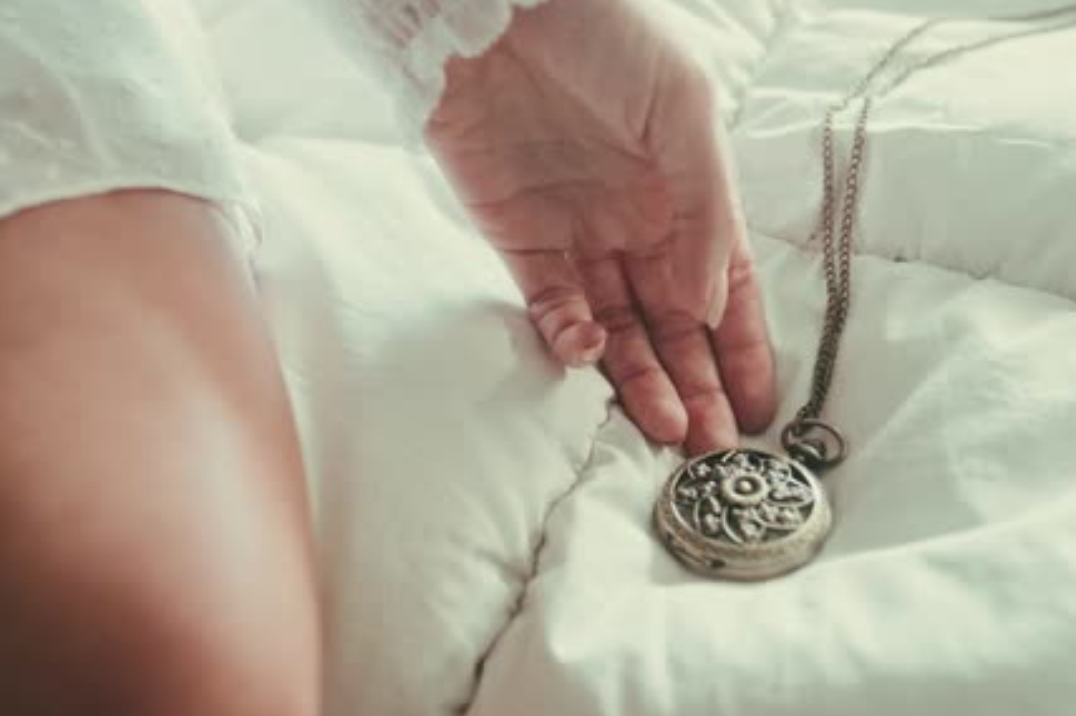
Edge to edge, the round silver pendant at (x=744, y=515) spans 5 cm.
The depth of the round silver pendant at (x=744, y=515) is 50 cm.
